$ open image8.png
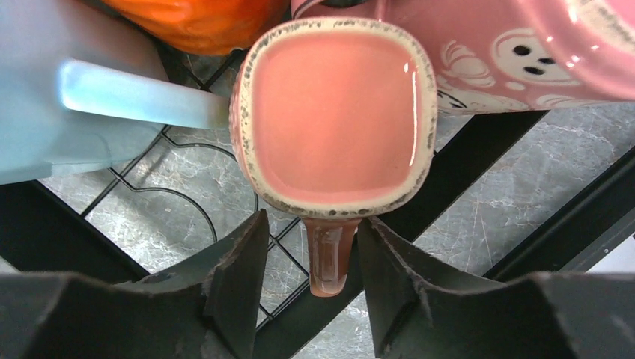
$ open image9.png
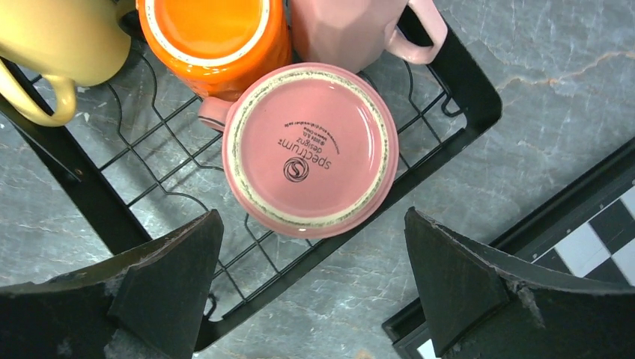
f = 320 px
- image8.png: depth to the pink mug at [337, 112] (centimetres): 8
